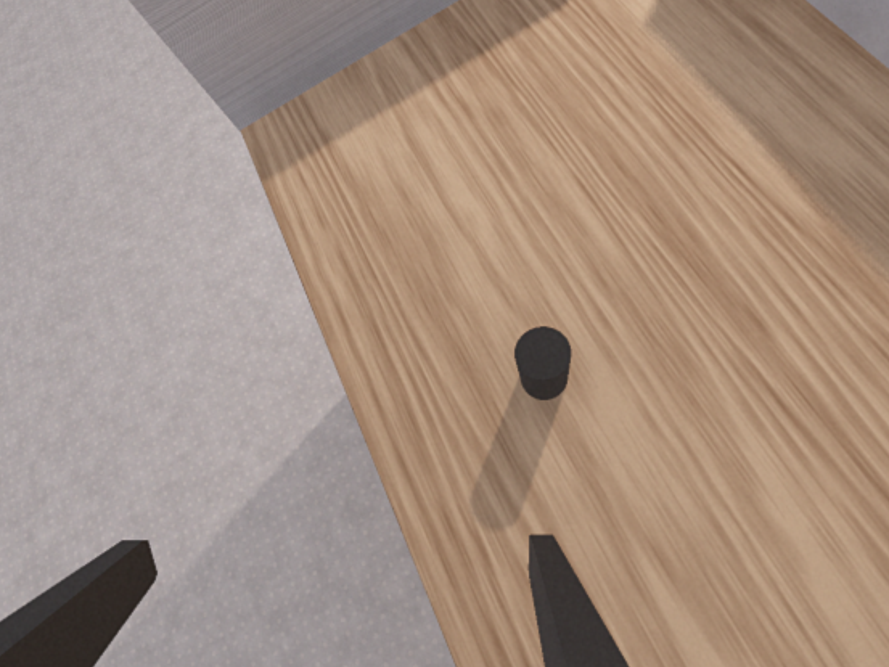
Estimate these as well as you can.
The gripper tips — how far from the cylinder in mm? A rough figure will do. ~249mm.
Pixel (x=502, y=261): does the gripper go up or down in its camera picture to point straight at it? Up.
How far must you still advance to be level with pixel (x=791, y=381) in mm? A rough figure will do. ~256mm.
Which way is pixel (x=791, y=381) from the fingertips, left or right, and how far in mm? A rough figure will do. Right by 300mm.
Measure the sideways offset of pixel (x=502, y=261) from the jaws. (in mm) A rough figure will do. Right by 74mm.
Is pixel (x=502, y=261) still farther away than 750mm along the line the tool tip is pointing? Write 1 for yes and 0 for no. 0
